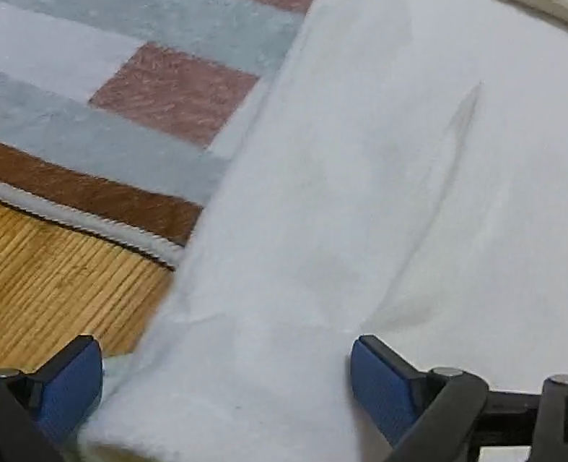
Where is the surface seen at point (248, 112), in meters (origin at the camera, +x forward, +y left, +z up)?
(0.254, 0.016, 0.057)

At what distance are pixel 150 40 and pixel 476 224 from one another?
19.5cm

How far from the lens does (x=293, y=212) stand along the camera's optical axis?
22.0 centimetres

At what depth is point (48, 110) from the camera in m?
0.245

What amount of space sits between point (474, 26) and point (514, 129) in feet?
0.318

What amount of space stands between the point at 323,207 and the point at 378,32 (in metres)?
0.135

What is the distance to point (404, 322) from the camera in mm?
188

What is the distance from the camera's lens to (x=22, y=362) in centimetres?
18.0

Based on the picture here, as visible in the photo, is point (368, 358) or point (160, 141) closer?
point (368, 358)

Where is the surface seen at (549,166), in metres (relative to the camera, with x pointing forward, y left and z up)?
(0.240, -0.130, 0.030)

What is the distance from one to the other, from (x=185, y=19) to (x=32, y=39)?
9.1cm

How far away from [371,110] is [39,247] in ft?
0.550

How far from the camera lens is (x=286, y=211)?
22.0 centimetres

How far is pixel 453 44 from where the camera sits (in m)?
0.299

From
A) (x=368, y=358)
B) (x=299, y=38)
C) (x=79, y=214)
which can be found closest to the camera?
(x=368, y=358)

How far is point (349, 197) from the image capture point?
0.748 feet

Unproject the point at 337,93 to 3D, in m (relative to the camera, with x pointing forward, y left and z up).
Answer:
(0.265, -0.028, 0.068)

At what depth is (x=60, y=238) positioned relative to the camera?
0.211 meters

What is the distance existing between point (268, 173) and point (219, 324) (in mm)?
78

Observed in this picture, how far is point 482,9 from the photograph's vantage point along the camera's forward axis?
12.77 inches

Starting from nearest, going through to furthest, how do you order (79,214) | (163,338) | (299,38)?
(163,338), (79,214), (299,38)

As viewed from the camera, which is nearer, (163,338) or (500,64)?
(163,338)

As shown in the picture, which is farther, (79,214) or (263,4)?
(263,4)
